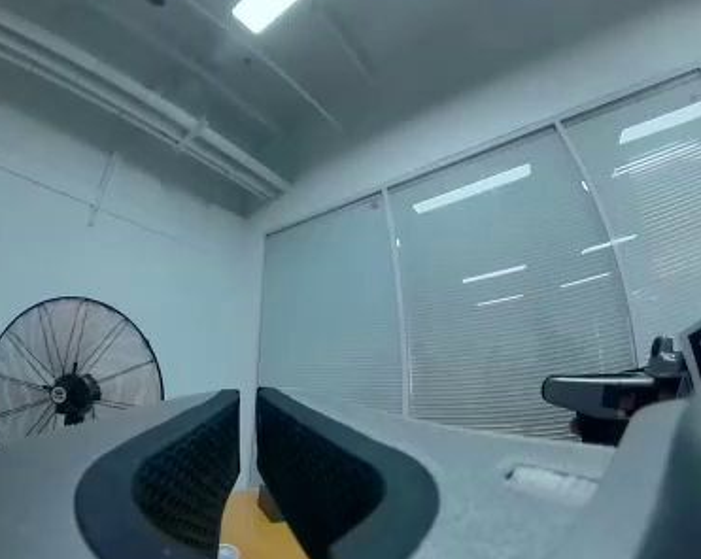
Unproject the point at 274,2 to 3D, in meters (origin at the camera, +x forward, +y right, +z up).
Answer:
(1.047, -0.271, 1.420)

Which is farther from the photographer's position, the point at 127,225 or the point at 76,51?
the point at 127,225

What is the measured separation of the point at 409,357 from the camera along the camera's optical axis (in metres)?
1.64

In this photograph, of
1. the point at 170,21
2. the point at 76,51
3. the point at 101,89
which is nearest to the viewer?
the point at 76,51

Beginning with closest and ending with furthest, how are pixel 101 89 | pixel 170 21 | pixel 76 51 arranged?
1. pixel 76 51
2. pixel 101 89
3. pixel 170 21

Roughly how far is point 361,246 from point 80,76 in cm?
220.6

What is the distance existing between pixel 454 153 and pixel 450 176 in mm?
155

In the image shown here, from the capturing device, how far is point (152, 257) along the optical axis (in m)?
1.71

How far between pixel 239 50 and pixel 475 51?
1.88 m

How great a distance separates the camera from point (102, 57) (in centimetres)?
135.4

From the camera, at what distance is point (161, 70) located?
180.7 cm

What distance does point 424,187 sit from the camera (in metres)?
1.85

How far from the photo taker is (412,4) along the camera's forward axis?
178.7 centimetres

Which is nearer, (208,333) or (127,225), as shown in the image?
(127,225)

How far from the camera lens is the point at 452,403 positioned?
1.47 meters

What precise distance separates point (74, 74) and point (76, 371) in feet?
5.82

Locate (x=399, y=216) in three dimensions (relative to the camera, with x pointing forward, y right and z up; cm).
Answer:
(189.5, 32.8, 40.3)

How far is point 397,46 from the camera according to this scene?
2123mm

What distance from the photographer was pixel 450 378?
1512 millimetres

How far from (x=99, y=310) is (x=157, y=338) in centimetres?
89.8

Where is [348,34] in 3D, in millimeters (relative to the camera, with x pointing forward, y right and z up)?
(1982, 135, 2045)

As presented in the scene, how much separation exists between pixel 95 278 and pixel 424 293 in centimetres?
202.6

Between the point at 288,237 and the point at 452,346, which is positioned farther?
the point at 288,237
